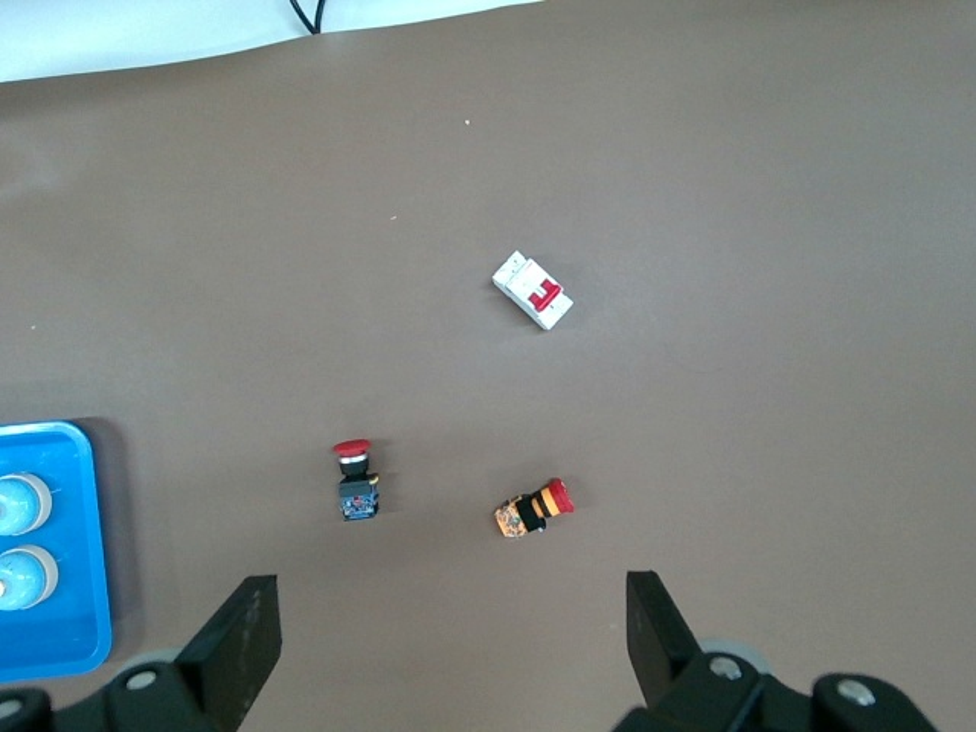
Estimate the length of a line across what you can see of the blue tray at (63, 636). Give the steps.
True span ≈ 25.7 cm
Opposite edges: (55, 423), (55, 674)
Apparent span = 674 − 423 = 251 px
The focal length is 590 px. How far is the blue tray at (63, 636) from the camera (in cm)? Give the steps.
Distance from the camera = focal length × true span ÷ apparent span = 590 × 25.7 ÷ 251 = 60.4 cm
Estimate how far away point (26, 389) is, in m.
0.630
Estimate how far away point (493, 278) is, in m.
0.625
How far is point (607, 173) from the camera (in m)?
0.622
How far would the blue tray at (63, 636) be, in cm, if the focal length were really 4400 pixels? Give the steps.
Distance from the camera = focal length × true span ÷ apparent span = 4400 × 25.7 ÷ 251 = 450.5 cm
